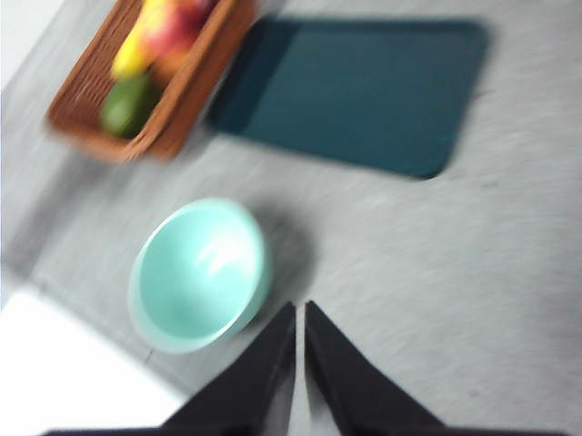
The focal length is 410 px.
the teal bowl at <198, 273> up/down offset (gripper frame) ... down: 115 millimetres
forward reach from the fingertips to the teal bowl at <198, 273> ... 231 millimetres
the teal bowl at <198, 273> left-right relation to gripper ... left
